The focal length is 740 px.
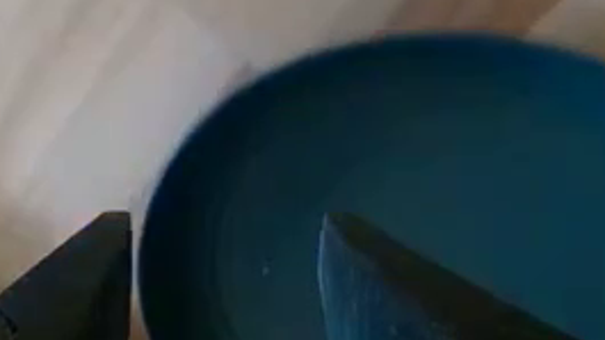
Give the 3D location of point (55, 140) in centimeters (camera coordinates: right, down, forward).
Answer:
(-9.8, -1.2, 28.1)

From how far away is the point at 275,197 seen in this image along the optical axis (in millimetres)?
258

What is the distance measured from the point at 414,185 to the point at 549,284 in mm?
52

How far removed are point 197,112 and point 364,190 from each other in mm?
64

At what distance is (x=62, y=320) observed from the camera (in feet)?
0.223

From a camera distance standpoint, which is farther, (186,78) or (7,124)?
(7,124)

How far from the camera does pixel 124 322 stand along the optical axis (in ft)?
0.309

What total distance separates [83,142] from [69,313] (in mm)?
220

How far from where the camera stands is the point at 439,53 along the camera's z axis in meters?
0.210

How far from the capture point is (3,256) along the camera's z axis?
31.5 centimetres

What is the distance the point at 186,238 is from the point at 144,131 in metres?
0.043

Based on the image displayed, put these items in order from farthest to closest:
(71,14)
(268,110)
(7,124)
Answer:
(7,124)
(71,14)
(268,110)

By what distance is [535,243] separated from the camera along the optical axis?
24.9 centimetres

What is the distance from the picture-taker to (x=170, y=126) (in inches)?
10.51

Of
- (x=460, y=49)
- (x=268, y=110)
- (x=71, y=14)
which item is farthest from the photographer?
(x=71, y=14)

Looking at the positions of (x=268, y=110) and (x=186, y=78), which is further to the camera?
(x=186, y=78)

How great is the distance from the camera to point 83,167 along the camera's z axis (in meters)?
0.284

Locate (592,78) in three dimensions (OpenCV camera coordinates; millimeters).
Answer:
(72, -24, 203)

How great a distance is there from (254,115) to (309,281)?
73mm

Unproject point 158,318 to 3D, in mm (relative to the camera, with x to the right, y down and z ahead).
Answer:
(-53, 54, 271)

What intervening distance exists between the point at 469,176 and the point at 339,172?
0.040 meters

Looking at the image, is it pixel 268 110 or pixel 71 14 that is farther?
pixel 71 14

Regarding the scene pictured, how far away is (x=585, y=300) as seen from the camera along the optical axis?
25.3 centimetres
